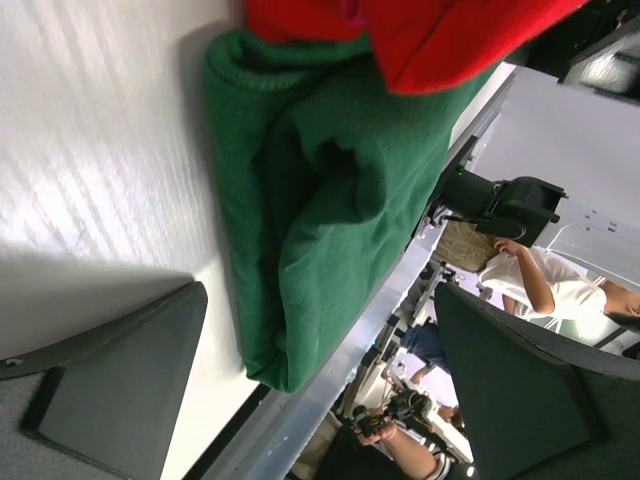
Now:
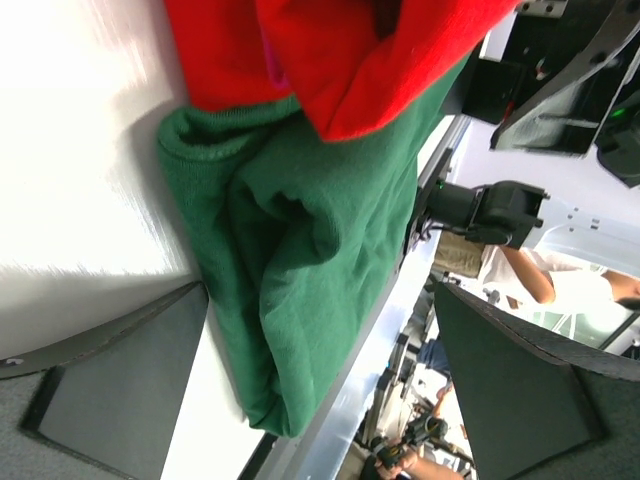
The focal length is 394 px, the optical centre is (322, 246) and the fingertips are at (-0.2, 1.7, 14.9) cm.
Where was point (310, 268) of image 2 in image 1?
[337, 227]
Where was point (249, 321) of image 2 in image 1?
[264, 272]
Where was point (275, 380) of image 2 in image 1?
[279, 335]
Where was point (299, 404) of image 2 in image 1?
[301, 362]
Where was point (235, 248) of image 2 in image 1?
[264, 194]
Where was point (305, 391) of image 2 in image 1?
[309, 350]
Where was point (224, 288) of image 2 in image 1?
[246, 233]
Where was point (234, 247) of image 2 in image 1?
[264, 193]
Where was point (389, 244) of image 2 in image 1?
[408, 216]
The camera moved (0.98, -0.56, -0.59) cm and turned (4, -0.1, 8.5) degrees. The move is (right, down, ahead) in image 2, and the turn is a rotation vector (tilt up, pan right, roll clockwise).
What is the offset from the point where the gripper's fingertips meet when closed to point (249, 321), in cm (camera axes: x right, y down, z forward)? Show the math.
In image 1: (264, 272)
Lens distortion: small
Without the rotation = (264, 272) rotated by (-4, 0.1, -8.5) degrees = (271, 308)
Shift in x = 271 - 249 = 22 px
Pixels from centre = 271 - 322 = -51 px
Depth = (focal length * move right - pixels from centre * move ahead) / shift = (394 * 0.98 - (-51) * (-0.59)) / 22 = (386.12 - 30.09) / 22 = 356.03 / 22 = 16.2 cm
Right of the camera = (x - centre x) * depth / focal length = (249 - 322) * 16.2 / 394 = -3.0 cm
Down from the camera = (y - centre y) * depth / focal length = (321 - 246) * 16.2 / 394 = 3.1 cm
From the fingertips = (right, down, depth) - fingertips = (-3.0, 3.1, 16.2) - (-0.2, 1.7, 14.9) = (-2.8, 1.4, 1.3) cm
Would the fingertips close on that exact spot? no
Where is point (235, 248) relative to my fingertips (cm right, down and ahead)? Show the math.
In image 1: (264, 194)
Lens distortion: small
Without the rotation = (264, 194) rotated by (-4, 0.1, -8.5) degrees = (260, 231)
Shift in x = 260 - 235 = 25 px
Pixels from centre = 260 - 322 = -62 px
Depth = (focal length * move right - pixels from centre * move ahead) / shift = (394 * 0.98 - (-62) * (-0.59)) / 25 = (386.12 - 36.58) / 25 = 349.54 / 25 = 14.0 cm
Right of the camera = (x - centre x) * depth / focal length = (235 - 322) * 14.0 / 394 = -3.1 cm
Down from the camera = (y - centre y) * depth / focal length = (248 - 246) * 14.0 / 394 = 0.1 cm
From the fingertips = (right, down, depth) - fingertips = (-3.1, 0.1, 14.0) - (-0.2, 1.7, 14.9) = (-2.9, -1.6, -0.9) cm
Would the fingertips close on that exact spot? maybe
